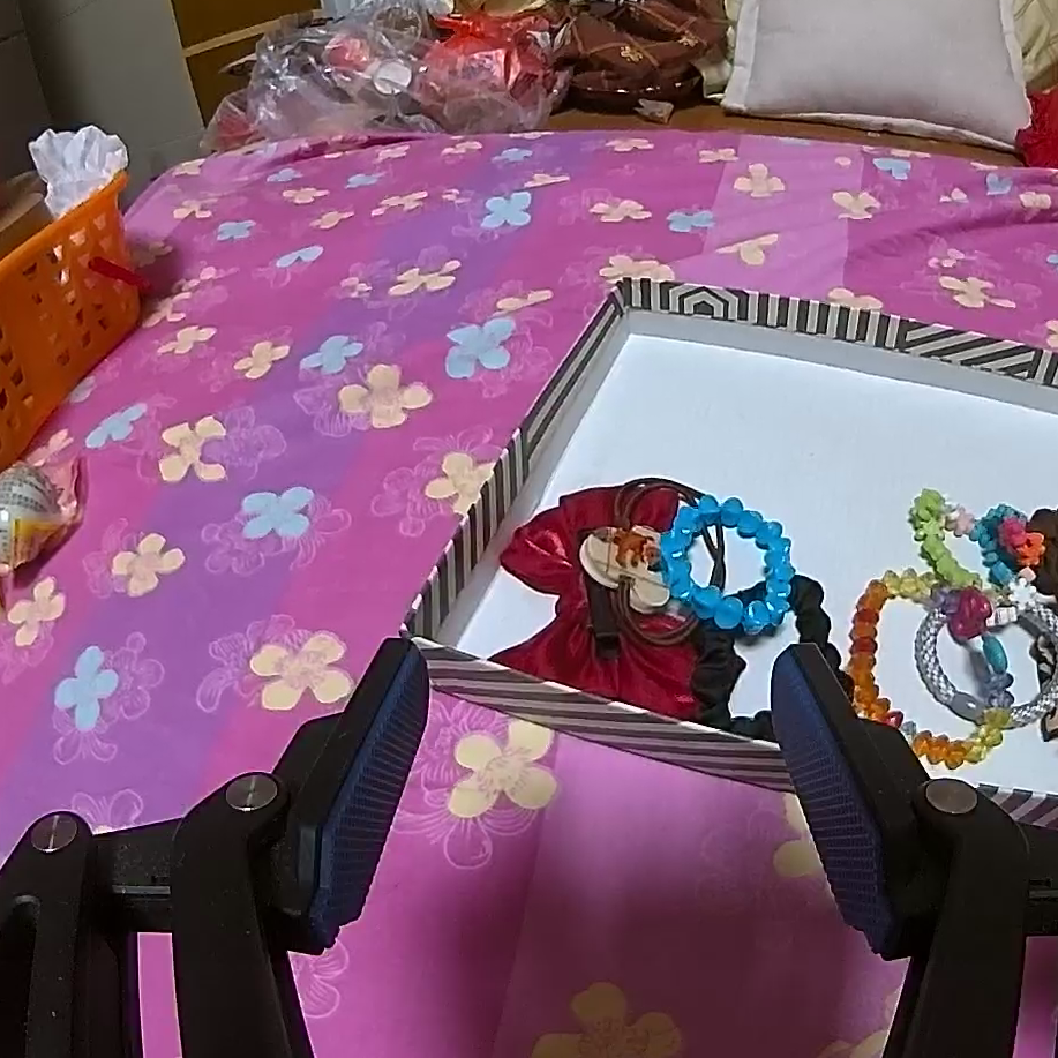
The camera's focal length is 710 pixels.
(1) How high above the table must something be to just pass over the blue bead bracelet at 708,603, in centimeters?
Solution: About 2.5 centimetres
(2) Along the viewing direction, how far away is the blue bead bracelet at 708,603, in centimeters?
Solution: About 23.1 centimetres
